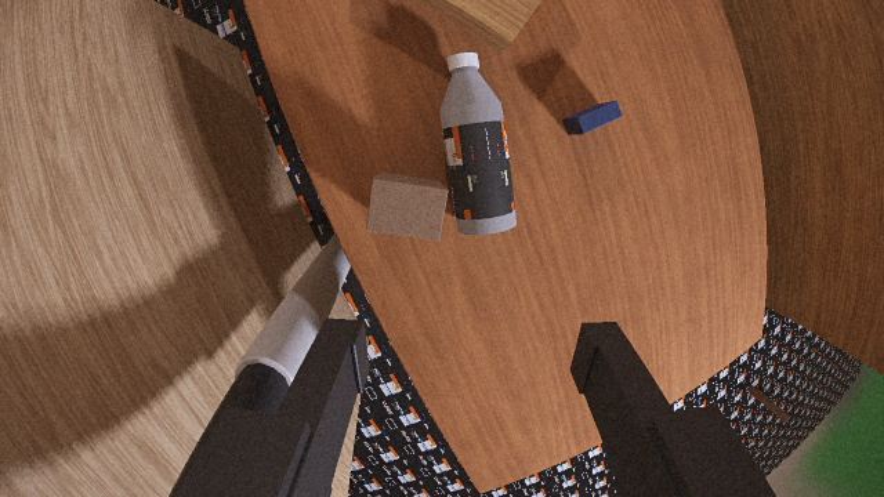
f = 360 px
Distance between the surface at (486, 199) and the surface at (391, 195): 9.0 cm
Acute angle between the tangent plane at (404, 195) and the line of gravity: 90 degrees
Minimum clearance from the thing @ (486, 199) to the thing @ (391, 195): 0.9 cm
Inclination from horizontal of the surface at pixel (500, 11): 0 degrees
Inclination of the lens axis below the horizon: 74 degrees
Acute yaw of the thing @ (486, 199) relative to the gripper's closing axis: 80 degrees
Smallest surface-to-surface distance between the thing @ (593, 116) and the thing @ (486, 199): 7.8 cm
